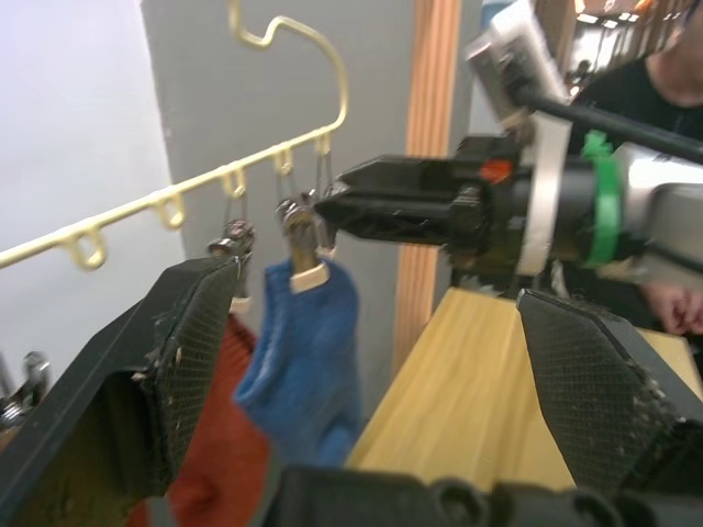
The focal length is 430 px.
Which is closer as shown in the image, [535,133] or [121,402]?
[121,402]

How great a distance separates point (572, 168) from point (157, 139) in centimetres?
64.0

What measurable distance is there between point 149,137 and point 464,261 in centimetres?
60.6

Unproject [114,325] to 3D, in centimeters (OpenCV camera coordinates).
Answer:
(-3.8, 1.0, 6.9)

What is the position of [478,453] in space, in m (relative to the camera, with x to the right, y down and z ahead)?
(0.115, 0.173, 0.386)

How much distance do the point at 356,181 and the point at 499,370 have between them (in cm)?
35.7

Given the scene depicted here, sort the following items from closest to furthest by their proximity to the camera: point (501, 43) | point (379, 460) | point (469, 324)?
point (501, 43) → point (379, 460) → point (469, 324)

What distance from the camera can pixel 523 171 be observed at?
0.19 metres

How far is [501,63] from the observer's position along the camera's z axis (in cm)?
16.6

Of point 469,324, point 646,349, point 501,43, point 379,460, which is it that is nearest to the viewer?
point 646,349

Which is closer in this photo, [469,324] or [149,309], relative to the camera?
[149,309]

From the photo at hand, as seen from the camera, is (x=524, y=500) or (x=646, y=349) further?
(x=646, y=349)

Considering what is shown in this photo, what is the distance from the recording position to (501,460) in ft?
1.24

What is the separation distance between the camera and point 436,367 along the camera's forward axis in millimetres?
495

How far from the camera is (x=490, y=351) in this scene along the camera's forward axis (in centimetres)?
51.3

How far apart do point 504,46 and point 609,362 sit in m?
0.14

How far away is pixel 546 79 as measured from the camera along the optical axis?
16.6cm

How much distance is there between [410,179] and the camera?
0.21 meters

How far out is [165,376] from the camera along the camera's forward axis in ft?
0.20

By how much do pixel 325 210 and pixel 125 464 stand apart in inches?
5.97

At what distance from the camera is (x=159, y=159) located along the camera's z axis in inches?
27.03

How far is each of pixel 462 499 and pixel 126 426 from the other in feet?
0.16

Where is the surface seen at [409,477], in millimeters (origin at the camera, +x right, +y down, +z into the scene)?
(7, 26, 52)
